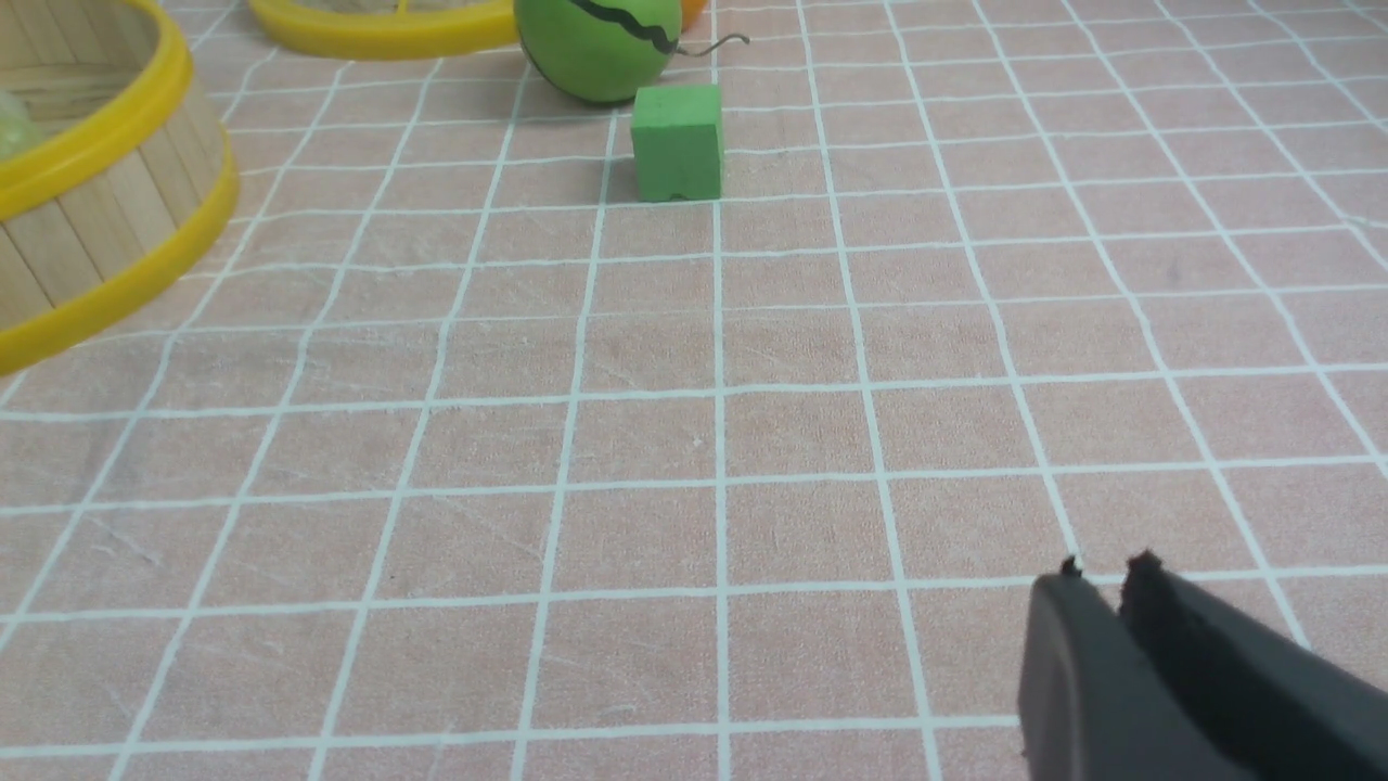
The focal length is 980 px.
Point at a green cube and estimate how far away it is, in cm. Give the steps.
Pixel: (677, 142)
Endpoints: (675, 86), (678, 200)
Apparent span = sqrt((678 - 675)^2 + (200 - 86)^2) = 114 px
Actual span: about 4.6 cm
Distance from the camera = focal length * actual span / apparent span = 980 * 4.6 / 114 = 39.5 cm
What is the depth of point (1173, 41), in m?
0.516
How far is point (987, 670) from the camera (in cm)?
25.2
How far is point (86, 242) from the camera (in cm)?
35.6
